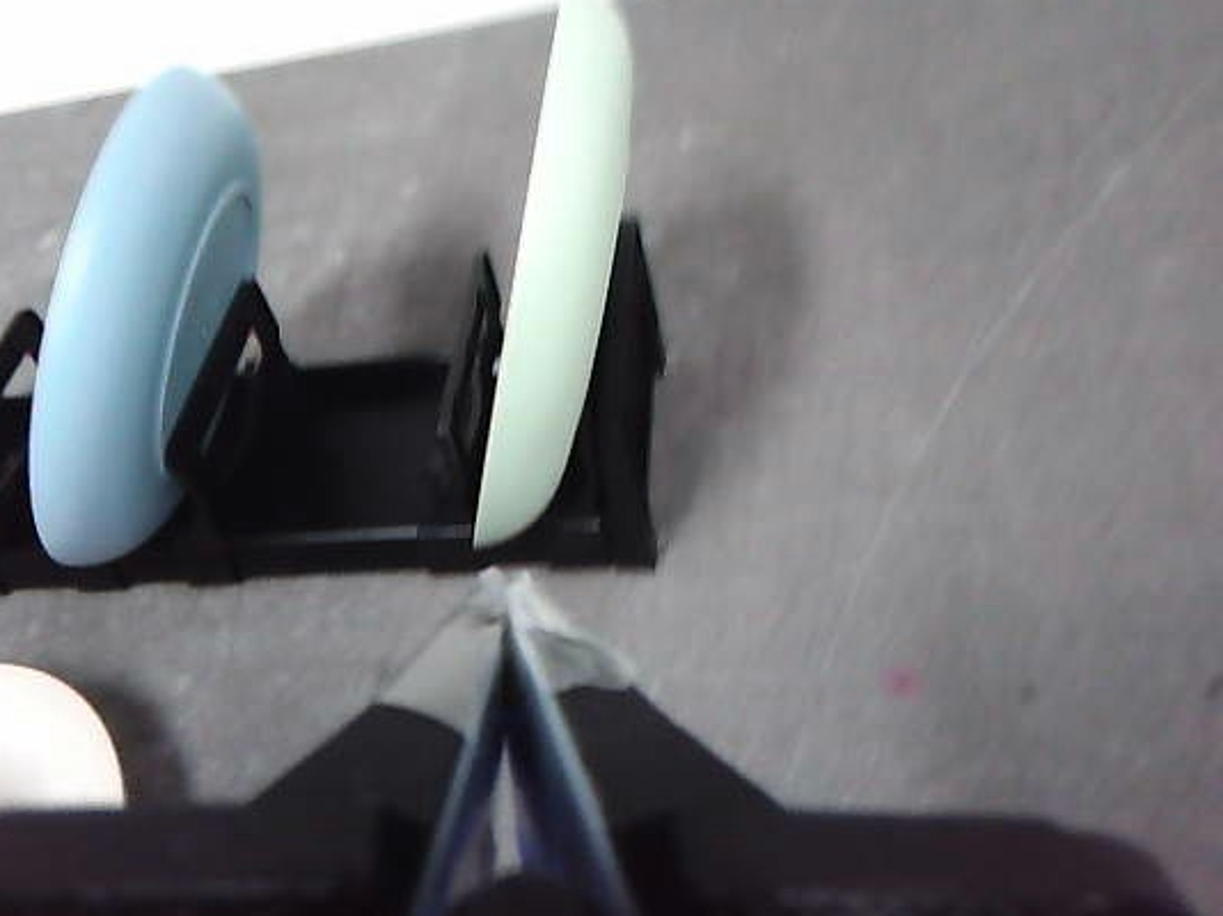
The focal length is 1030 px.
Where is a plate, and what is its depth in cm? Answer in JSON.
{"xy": [161, 239], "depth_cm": 33.9}
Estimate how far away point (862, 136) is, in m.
0.552
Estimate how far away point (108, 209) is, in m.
0.322
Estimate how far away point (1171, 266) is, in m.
0.433
